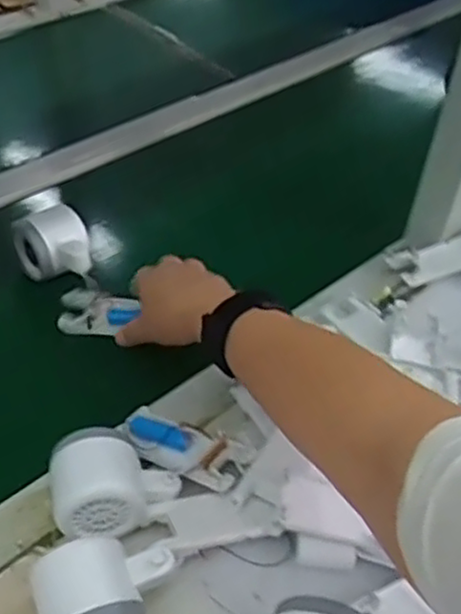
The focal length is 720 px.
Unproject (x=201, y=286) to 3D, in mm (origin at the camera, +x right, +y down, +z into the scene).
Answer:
(-22, -16, 562)

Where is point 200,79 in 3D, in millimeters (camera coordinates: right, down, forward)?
(-37, -282, 904)

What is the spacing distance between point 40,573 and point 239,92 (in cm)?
63.2

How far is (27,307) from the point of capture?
63.9 centimetres

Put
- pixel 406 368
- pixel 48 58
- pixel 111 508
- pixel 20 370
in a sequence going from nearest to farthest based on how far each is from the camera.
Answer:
pixel 111 508 → pixel 406 368 → pixel 20 370 → pixel 48 58

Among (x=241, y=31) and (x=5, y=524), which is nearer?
(x=5, y=524)

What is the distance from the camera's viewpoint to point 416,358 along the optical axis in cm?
56.9

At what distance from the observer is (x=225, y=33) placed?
3.555 feet

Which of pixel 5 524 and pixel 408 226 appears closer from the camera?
pixel 5 524

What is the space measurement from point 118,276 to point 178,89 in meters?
0.31

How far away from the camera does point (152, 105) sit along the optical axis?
902 millimetres

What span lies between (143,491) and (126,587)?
66 millimetres

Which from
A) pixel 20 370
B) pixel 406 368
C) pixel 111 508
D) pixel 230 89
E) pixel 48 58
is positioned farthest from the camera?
pixel 48 58

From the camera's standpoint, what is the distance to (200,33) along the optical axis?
42.79 inches

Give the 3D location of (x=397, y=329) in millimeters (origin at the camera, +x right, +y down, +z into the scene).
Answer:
(135, 18, 586)

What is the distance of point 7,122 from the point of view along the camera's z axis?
94.0 cm

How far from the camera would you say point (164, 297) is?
1.808 feet

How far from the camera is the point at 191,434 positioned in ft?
1.69

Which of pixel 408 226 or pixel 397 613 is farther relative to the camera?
pixel 408 226

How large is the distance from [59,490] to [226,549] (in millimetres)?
118

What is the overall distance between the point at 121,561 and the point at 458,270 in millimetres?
418

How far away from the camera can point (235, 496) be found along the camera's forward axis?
0.47 meters

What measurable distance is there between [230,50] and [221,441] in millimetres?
756
